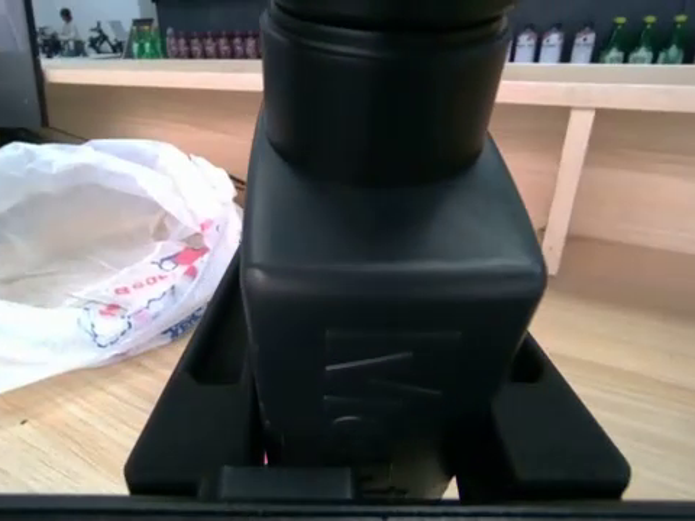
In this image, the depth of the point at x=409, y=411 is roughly 0.073 metres.
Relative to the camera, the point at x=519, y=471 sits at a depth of 0.067 metres.
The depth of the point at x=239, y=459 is 0.066 metres.
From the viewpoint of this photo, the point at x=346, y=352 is 0.063 metres away.
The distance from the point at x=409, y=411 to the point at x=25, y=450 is 0.320 metres.
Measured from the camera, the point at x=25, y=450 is 0.287 metres away.
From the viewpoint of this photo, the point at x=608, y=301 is 0.427 metres away.
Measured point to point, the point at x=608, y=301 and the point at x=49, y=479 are 0.447 metres apart.
